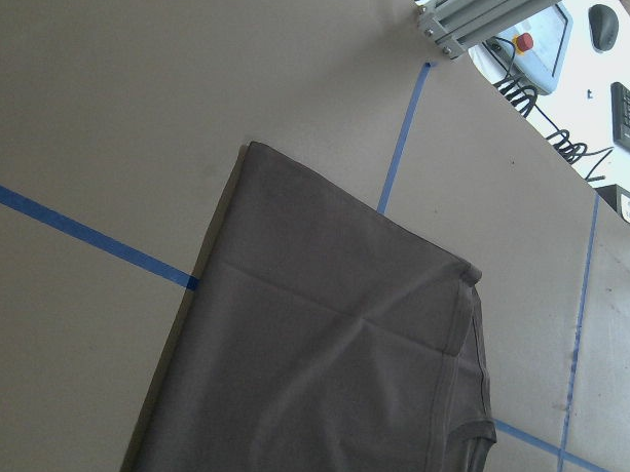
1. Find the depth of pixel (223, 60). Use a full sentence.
The camera sees pixel (223, 60) at a depth of 40.4 centimetres.
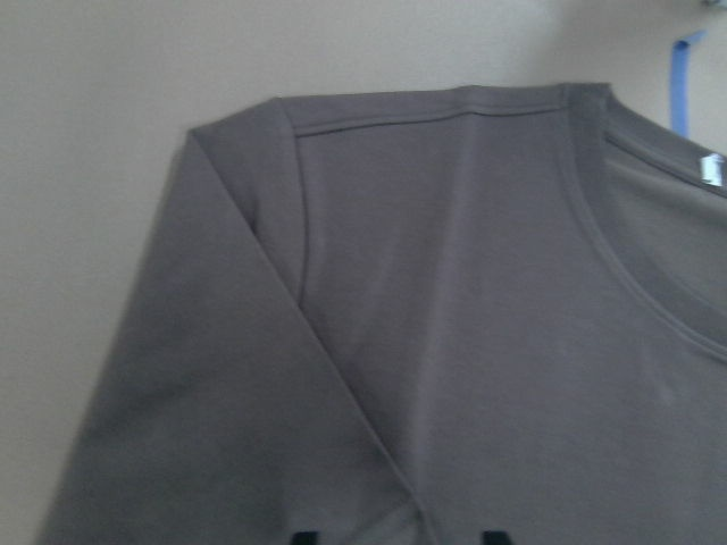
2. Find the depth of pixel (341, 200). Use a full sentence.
The camera sees pixel (341, 200) at a depth of 22.4 centimetres.
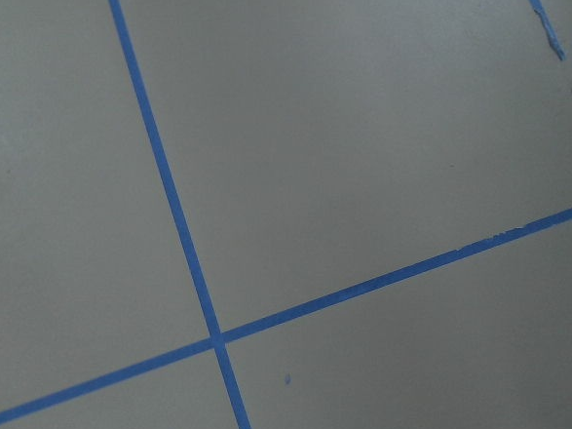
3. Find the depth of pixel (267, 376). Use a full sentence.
The camera sees pixel (267, 376) at a depth of 40.7 centimetres.
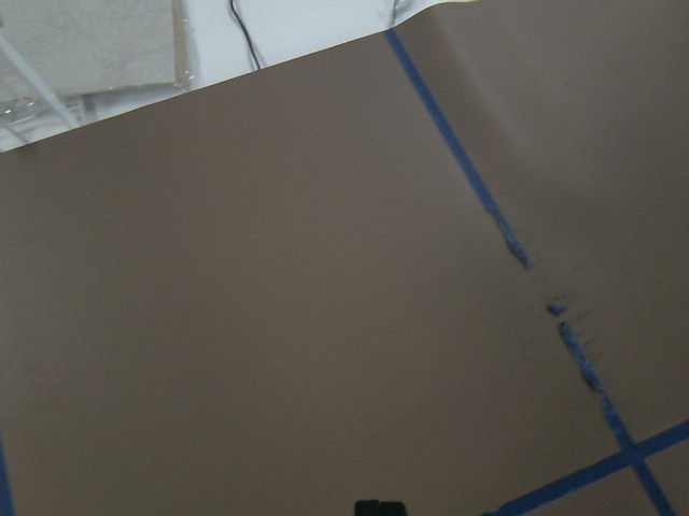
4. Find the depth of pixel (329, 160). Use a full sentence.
The camera sees pixel (329, 160) at a depth of 40.8 centimetres.
